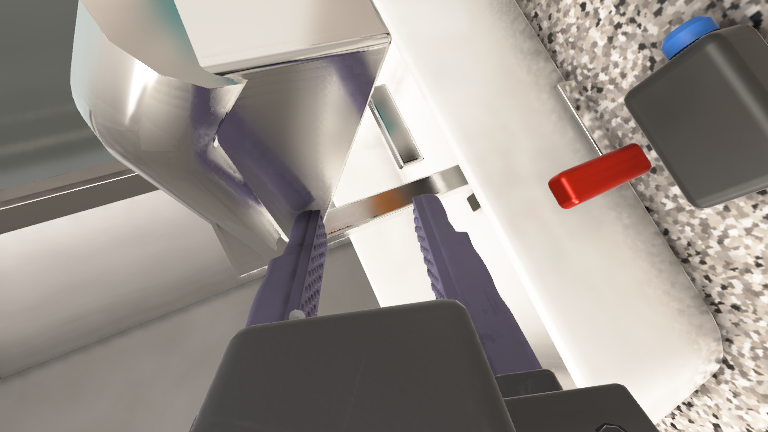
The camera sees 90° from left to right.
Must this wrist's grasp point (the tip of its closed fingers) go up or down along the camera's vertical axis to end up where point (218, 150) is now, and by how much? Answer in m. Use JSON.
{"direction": "up", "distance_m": 0.017}

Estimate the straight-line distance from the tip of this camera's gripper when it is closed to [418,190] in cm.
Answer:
11.2

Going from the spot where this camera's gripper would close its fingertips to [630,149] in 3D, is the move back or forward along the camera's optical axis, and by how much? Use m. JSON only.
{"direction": "forward", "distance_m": 0.032}

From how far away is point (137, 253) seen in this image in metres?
0.950

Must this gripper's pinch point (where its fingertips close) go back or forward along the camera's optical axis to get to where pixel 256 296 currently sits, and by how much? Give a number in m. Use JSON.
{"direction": "back", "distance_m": 0.057}

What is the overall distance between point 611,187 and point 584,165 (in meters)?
0.018

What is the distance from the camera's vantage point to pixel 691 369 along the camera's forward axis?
0.259m

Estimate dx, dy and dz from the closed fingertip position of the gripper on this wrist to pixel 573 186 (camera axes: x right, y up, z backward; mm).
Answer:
(97, 16, -14)

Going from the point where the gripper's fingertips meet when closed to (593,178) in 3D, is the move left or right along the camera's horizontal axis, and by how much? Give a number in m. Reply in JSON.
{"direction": "right", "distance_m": 0.109}

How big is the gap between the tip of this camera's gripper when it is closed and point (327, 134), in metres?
0.065

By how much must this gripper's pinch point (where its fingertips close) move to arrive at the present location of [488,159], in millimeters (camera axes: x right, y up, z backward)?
(79, 41, -99)

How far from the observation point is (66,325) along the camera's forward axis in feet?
4.066

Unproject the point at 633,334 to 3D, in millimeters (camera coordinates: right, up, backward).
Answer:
(164, -78, -252)

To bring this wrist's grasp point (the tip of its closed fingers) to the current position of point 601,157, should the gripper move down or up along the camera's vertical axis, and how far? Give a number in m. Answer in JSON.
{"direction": "up", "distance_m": 0.031}

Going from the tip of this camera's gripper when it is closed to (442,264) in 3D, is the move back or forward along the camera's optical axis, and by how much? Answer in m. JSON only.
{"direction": "back", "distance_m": 0.054}

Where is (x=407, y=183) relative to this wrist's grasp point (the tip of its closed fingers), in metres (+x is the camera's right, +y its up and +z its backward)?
(0.023, 0.025, -0.105)

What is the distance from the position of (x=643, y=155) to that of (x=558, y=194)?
0.056 m

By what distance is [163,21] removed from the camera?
0.067 meters

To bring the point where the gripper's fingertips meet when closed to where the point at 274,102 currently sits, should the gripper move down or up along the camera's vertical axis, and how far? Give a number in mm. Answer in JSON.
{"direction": "up", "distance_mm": 27}

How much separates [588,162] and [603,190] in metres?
0.016
